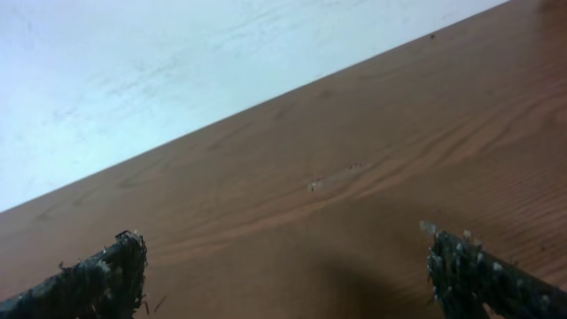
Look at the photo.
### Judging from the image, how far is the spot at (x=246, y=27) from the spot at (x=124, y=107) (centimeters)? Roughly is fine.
29 cm

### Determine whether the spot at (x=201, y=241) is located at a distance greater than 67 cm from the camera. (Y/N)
N

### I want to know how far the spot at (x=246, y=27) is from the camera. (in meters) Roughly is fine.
0.53 m

